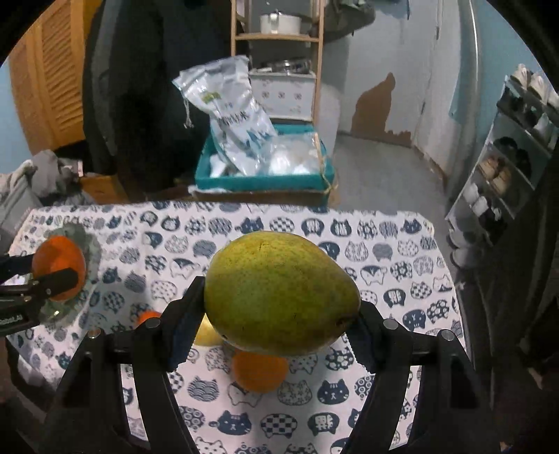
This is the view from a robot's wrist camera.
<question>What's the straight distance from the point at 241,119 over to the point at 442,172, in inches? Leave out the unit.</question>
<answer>59</answer>
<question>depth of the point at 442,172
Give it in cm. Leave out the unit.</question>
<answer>119</answer>
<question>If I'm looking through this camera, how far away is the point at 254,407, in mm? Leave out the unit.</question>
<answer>186</answer>
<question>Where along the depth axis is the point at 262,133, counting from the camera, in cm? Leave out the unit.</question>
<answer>60</answer>
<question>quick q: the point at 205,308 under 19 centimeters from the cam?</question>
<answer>Yes</answer>
